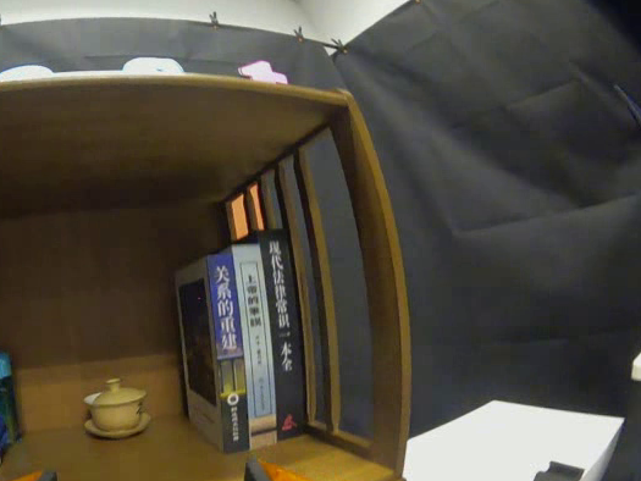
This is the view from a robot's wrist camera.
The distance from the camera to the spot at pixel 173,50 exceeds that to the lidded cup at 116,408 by 0.572 meters.
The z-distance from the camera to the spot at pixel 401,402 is 0.320 meters.
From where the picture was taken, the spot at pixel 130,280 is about 0.558 meters away.
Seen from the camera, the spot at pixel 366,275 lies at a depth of 0.367 meters.
